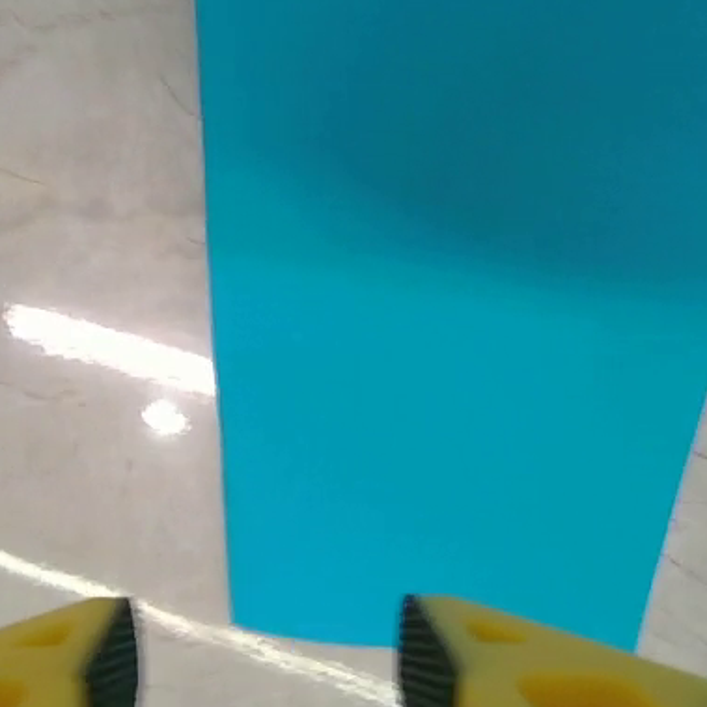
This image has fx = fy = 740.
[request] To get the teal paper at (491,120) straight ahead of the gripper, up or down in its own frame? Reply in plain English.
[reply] For pointing at the teal paper at (491,120), the required vertical shift in the gripper's own frame is up.
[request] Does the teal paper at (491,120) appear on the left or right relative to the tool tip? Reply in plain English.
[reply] With respect to the fingers, the teal paper is located on the right.
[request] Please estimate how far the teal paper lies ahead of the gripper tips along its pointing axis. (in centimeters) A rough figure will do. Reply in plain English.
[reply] Along the tool axis, the teal paper sits beyond the tool tip by 7 cm.
